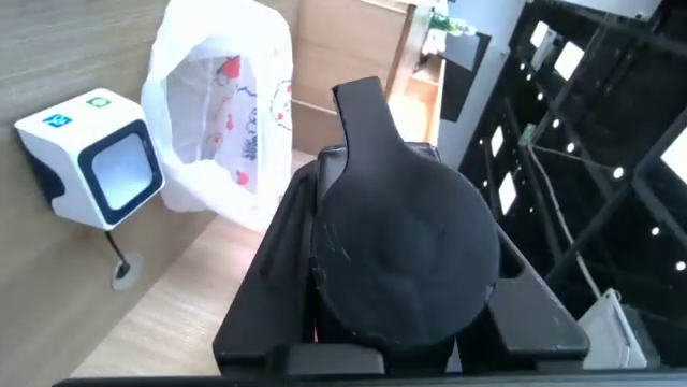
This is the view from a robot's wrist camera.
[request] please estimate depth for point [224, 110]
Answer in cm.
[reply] Depth: 60.4cm.
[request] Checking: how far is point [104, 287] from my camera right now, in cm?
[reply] 47.2cm, roughly.
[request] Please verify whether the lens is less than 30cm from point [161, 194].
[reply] nope
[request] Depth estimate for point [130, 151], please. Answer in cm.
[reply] That's 35.6cm.
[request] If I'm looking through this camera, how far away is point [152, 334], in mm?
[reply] The depth is 515mm.
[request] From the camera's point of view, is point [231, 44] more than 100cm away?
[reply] nope
